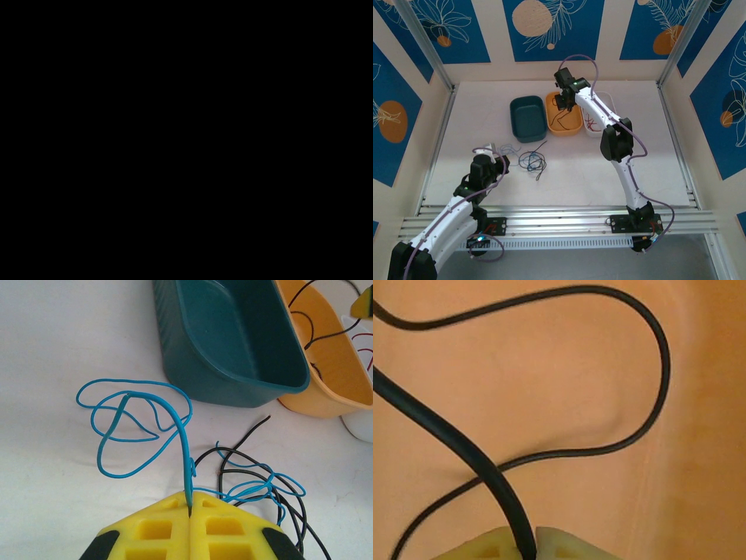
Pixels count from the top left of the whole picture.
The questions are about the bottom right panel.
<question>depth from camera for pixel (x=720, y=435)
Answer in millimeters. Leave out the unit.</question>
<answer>177</answer>
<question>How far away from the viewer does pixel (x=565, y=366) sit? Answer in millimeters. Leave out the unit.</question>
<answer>192</answer>
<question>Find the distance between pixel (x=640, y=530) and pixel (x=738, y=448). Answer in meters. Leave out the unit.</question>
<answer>0.056</answer>
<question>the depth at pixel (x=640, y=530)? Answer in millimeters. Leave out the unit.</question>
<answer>197</answer>
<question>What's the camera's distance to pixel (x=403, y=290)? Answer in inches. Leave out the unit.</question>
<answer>7.1</answer>
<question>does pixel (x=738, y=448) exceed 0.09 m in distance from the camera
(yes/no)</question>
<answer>Yes</answer>
